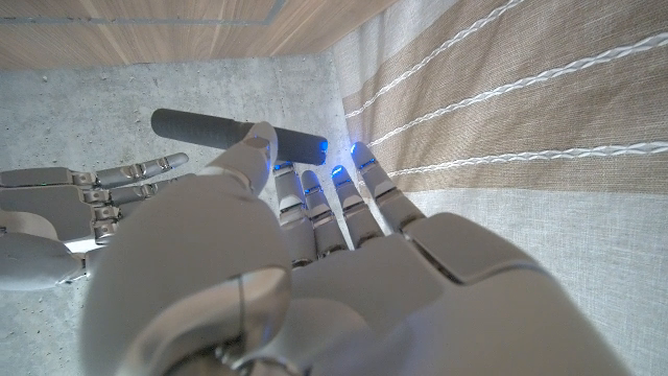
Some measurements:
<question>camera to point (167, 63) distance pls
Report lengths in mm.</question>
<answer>563 mm</answer>
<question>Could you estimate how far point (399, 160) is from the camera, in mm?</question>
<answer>622 mm</answer>
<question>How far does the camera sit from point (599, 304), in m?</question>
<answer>0.34 m</answer>
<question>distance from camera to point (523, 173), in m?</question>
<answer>0.38 m</answer>
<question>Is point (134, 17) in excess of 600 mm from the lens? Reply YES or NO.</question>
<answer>NO</answer>
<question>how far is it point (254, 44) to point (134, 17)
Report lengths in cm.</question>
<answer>25 cm</answer>
